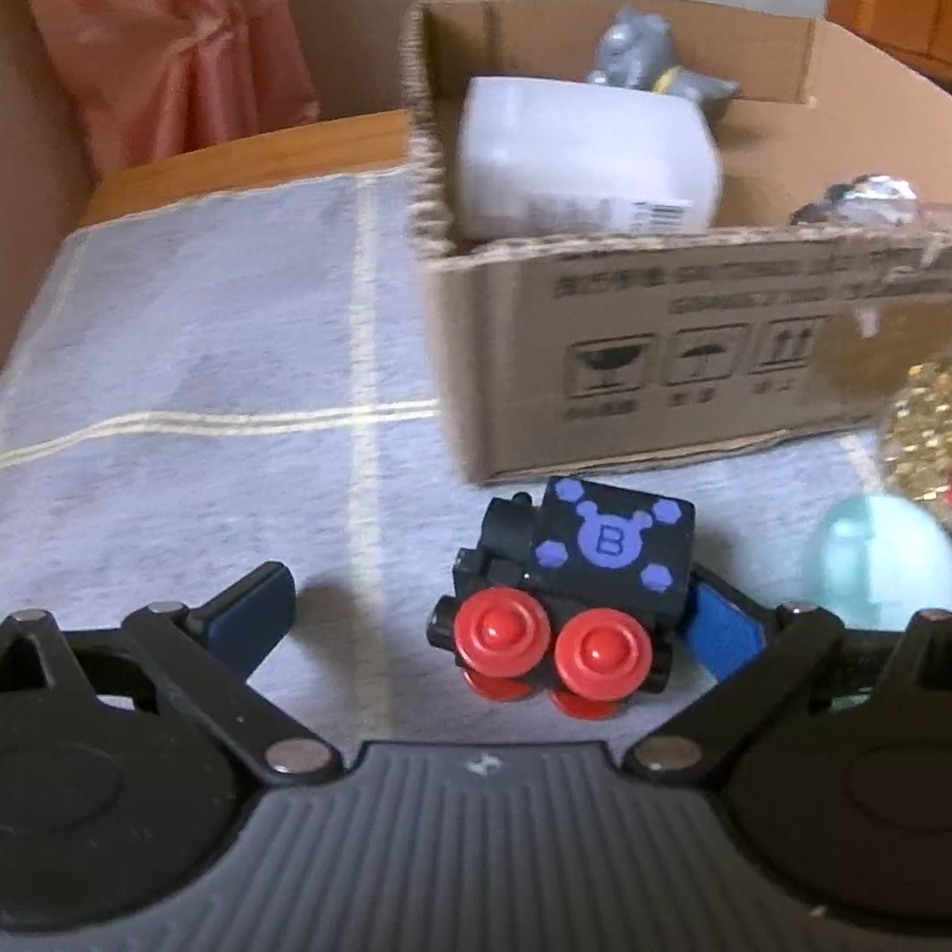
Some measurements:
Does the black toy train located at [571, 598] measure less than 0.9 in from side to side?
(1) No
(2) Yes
1
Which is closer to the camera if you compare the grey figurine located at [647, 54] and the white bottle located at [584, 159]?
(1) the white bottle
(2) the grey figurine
1
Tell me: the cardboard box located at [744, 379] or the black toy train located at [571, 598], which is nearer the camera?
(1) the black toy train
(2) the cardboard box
1
